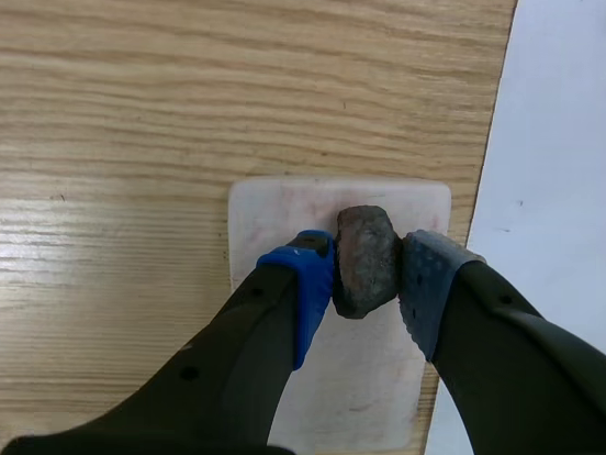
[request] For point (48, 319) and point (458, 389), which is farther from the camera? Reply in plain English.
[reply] Of point (48, 319) and point (458, 389), the more distant from the viewpoint is point (48, 319).
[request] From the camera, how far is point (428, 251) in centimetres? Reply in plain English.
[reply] Point (428, 251) has a depth from the camera of 12.2 centimetres.
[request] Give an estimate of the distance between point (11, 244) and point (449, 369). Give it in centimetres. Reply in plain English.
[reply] The Euclidean distance from point (11, 244) to point (449, 369) measures 13.5 centimetres.
